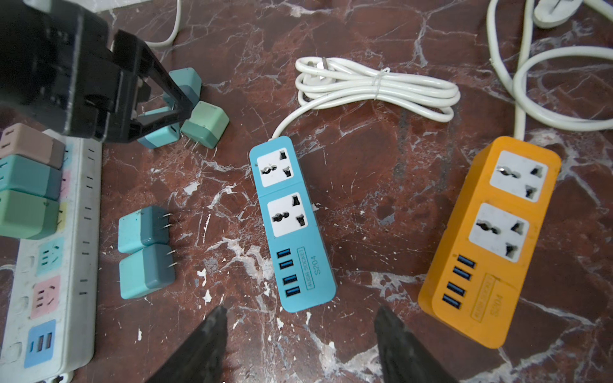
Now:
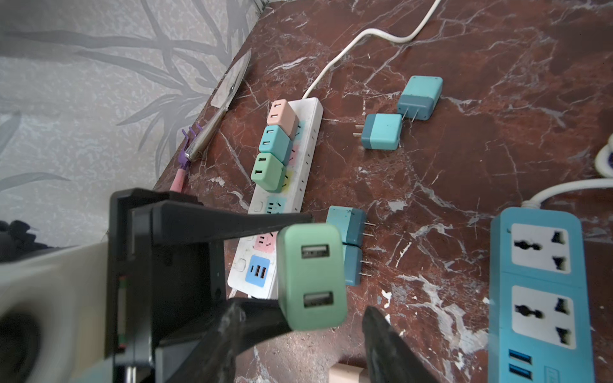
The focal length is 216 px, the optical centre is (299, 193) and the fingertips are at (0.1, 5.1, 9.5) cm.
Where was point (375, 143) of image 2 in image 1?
[154, 139]
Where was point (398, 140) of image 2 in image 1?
[179, 130]
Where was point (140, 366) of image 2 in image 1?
out of view
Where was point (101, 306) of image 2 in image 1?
out of view
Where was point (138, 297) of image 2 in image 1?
out of view
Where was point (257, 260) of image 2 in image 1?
[38, 331]
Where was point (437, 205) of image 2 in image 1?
[222, 172]
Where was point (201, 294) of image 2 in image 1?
out of view
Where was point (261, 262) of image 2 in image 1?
[44, 329]
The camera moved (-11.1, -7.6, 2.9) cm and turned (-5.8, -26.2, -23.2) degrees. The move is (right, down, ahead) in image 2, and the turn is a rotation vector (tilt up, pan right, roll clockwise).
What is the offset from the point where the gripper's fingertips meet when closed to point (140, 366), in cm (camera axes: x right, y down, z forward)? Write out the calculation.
Match in image 1: out of view, so can't triangulate
Depth by eye ≈ 9.9 cm
Right of the camera ≈ -7.3 cm
Down from the camera ≈ 7.4 cm
Offset = (right, down, depth) - fingertips = (-7.3, 7.4, 9.9) - (0.1, 5.1, 9.5) = (-7.4, 2.3, 0.4) cm
Would closing now pinch that exact spot? no
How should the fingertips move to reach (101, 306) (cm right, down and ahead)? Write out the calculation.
Match in image 1: out of view, so can't triangulate
Depth by eye ≈ 10.1 cm
Right of the camera ≈ -9.3 cm
Down from the camera ≈ 4.9 cm
Offset = (right, down, depth) - fingertips = (-9.3, 4.9, 10.1) - (0.1, 5.1, 9.5) = (-9.4, -0.2, 0.6) cm
Would closing now pinch that exact spot? no
